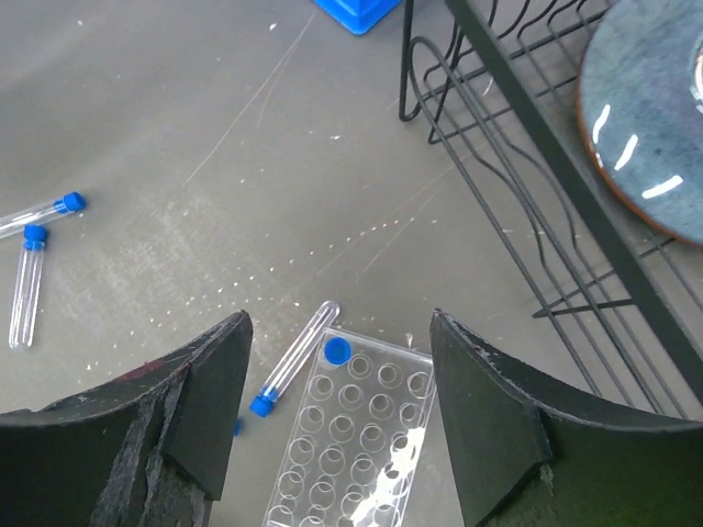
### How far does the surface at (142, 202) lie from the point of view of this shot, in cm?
It's about 31.8 cm away.

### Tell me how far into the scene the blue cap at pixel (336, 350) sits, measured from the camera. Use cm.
Looks like 20.6 cm.

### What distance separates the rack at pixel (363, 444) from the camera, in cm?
It's 27.4 cm away.

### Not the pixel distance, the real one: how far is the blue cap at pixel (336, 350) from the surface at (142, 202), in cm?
Just about 20.6 cm.

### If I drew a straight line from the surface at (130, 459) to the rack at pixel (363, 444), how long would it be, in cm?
Roughly 22.8 cm in a straight line.

